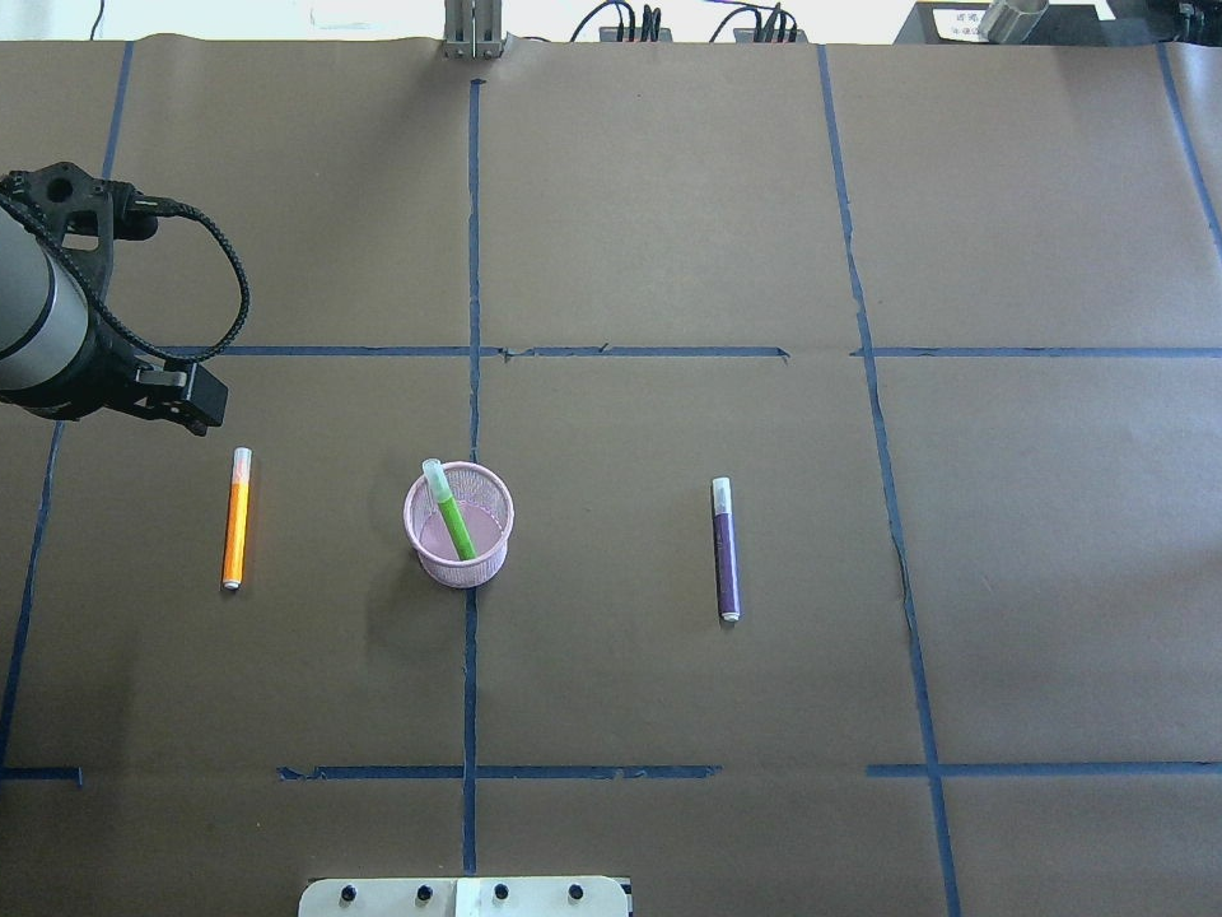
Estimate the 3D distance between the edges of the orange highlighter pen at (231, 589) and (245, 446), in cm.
13.7
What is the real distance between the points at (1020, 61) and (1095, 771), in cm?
78.0
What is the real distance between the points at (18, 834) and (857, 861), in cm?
69.3
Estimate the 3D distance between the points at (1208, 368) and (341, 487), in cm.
87.4
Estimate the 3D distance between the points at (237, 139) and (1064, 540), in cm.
93.7
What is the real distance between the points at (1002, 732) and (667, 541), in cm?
32.7
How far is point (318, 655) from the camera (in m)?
0.790
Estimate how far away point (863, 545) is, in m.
0.828
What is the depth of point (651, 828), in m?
0.740
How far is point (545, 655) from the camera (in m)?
0.793
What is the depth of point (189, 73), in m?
1.018
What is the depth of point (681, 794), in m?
0.753
